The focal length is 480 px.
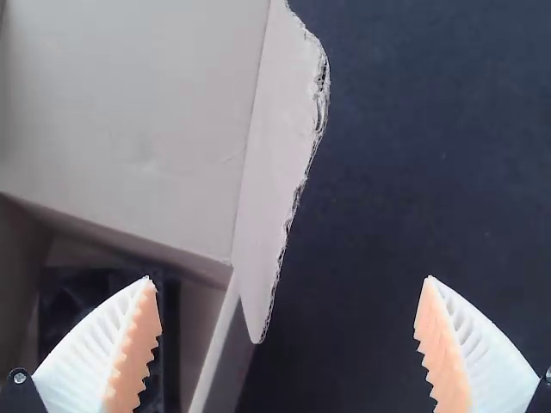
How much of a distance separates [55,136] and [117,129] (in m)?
0.041

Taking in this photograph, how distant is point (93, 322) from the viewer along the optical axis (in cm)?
11.2

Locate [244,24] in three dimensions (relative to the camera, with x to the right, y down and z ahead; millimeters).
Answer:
(-16, -79, 181)

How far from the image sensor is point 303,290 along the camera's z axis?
291 millimetres

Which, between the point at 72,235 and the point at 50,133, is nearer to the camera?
the point at 50,133

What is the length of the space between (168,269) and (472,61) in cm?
28.0

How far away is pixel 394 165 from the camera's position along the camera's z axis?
31.3 centimetres

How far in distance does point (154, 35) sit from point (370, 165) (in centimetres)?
17.6

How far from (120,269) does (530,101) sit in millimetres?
332

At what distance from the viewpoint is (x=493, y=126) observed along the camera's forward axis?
1.040 feet

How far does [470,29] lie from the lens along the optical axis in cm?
34.9

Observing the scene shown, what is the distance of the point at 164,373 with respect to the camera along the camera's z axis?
257 millimetres

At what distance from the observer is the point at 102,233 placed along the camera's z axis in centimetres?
24.3

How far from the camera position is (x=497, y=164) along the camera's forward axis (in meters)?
0.307

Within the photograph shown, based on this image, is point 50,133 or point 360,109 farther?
point 360,109

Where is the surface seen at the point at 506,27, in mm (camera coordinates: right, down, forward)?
(203, -172, 349)

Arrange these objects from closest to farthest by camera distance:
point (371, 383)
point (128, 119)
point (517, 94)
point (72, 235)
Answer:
point (128, 119)
point (371, 383)
point (72, 235)
point (517, 94)

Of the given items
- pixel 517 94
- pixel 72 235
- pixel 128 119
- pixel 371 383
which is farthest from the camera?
pixel 517 94

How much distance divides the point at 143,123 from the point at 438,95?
0.226 meters

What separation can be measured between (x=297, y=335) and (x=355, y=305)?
0.040m

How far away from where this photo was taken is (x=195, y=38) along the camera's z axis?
0.614 feet

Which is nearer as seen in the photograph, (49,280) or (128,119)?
(128,119)

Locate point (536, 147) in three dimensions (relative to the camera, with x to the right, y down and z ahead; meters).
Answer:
(0.194, -0.053, 0.309)
